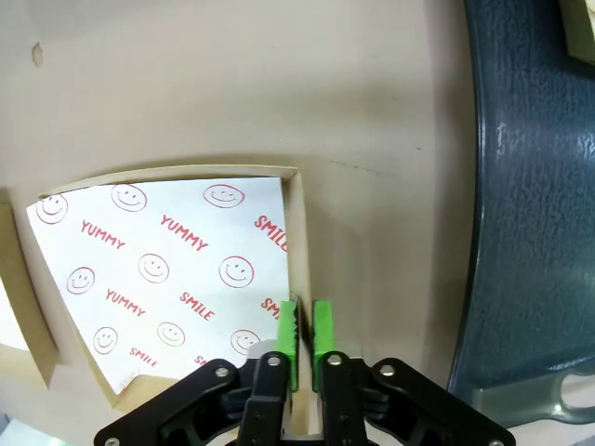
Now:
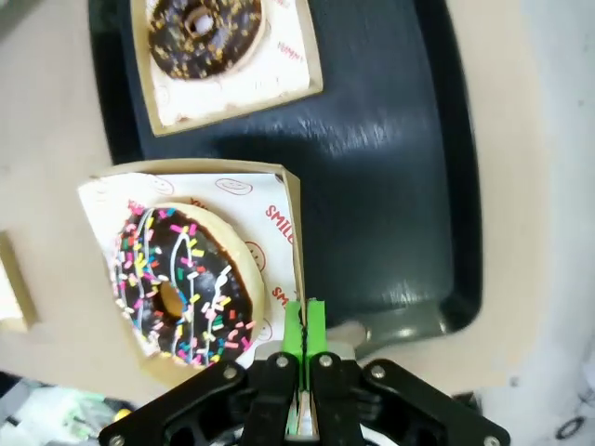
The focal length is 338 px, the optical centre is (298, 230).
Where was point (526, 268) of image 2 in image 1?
out of view
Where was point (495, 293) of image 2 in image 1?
out of view
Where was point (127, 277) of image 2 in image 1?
out of view
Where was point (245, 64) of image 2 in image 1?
out of view
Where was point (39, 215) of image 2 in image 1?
[110, 156]
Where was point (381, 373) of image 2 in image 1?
on the gripper
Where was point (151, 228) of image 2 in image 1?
out of view
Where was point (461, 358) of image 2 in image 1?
out of view
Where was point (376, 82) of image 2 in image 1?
out of view
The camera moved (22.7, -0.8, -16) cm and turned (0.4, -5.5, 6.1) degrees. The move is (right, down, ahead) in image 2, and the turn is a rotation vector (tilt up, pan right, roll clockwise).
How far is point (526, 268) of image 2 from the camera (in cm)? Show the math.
Match in image 1: out of view, so can't triangulate
Depth by eye ~ 26.1 cm
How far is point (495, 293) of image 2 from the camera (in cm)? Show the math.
Match in image 1: out of view, so can't triangulate
Depth by eye ~ 27.2 cm
